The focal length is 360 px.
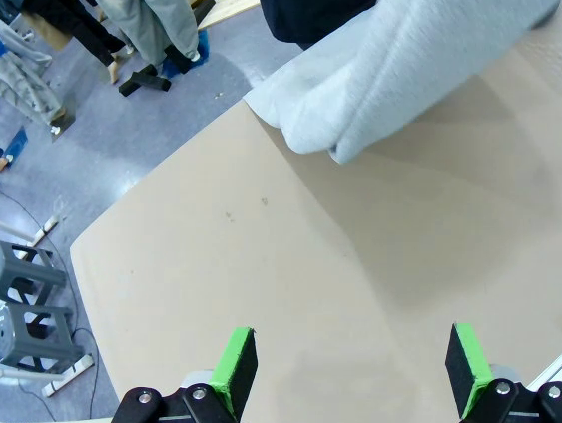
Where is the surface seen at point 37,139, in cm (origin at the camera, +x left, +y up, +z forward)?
(196.4, 57.1, 240.5)

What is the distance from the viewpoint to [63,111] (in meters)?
2.27

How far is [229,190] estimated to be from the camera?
1.735ft

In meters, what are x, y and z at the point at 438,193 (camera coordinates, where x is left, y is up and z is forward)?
(-0.197, 0.022, 0.423)

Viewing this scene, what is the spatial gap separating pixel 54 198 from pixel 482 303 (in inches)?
96.08

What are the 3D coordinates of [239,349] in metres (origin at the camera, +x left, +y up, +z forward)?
(0.014, -0.046, 0.115)

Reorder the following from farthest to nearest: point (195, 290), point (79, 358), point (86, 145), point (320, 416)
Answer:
point (86, 145) > point (79, 358) > point (195, 290) > point (320, 416)

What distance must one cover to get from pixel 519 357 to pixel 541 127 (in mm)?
304

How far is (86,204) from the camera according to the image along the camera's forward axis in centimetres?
192.1

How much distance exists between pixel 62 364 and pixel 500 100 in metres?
2.11

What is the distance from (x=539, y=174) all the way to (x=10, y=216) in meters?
3.05

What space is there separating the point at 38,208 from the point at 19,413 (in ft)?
4.65

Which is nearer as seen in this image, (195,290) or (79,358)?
(195,290)

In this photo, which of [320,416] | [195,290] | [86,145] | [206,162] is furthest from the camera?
[86,145]

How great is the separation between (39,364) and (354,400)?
1.92 meters

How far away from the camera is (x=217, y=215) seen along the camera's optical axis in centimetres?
52.2

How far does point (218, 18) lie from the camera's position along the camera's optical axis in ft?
6.94

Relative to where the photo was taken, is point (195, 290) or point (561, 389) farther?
point (195, 290)

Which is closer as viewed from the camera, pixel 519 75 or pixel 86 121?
pixel 519 75

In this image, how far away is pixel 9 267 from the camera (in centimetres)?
147.0

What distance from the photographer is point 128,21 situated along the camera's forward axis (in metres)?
1.70

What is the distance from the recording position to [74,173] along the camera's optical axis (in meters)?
2.06

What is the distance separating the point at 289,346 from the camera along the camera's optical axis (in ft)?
1.39
